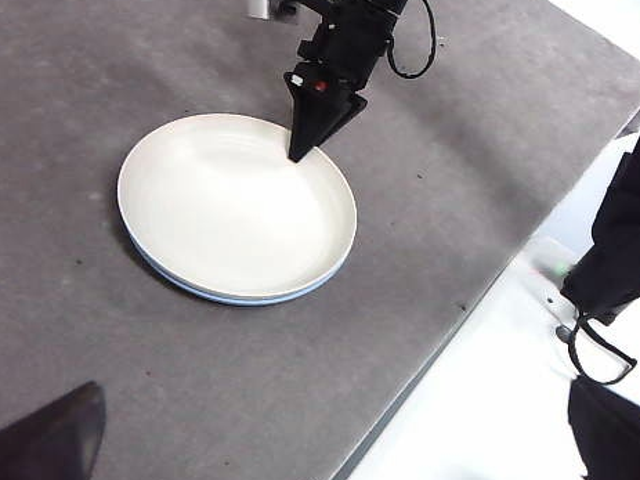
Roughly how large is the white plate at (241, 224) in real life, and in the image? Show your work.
True size ≈ 20.1 cm
Opposite edges: (120, 209), (354, 209)
Size in the image = 354 - 120 = 234 px
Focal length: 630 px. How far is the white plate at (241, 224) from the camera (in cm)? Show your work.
Distance from the camera = focal length · true size / size in the image = 630 · 20.1 / 234 = 54.1 cm
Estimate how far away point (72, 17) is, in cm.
67.1
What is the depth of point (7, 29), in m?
0.63
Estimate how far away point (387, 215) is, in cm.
62.3
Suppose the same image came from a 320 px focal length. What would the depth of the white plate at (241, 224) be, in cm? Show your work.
Distance from the camera = focal length · true size / size in the image = 320 · 20.1 / 234 = 27.5 cm
